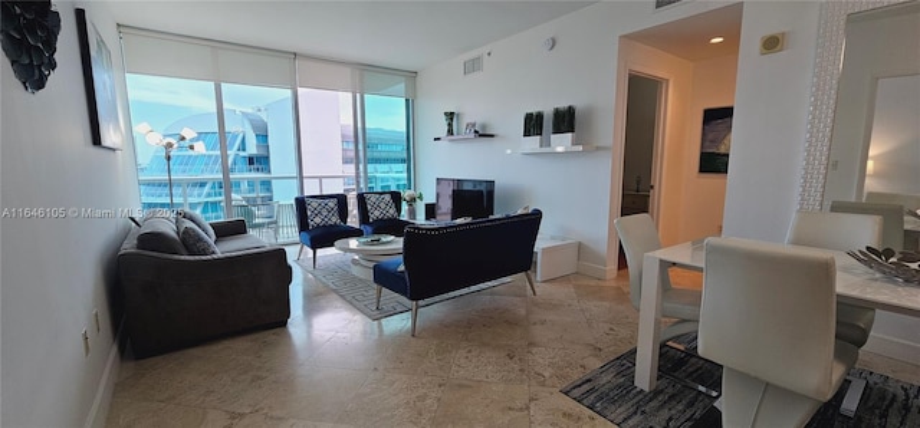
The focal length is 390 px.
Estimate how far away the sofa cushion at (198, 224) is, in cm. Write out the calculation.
Endpoints: (177, 210), (217, 238)
Physical size: about 45.3 cm
Size in pixels = sqrt((217 - 177)^2 + (238 - 210)^2) = 49 px
Distance from the camera = focal length * physical size / size in pixels = 390 * 45.3 / 49 = 360.6 cm
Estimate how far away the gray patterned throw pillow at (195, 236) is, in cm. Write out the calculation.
Endpoints: (178, 218), (212, 255)
Physical size: about 33.7 cm
Size in pixels = sqrt((212 - 178)^2 + (255 - 218)^2) = 50 px
Distance from the camera = focal length * physical size / size in pixels = 390 * 33.7 / 50 = 262.9 cm
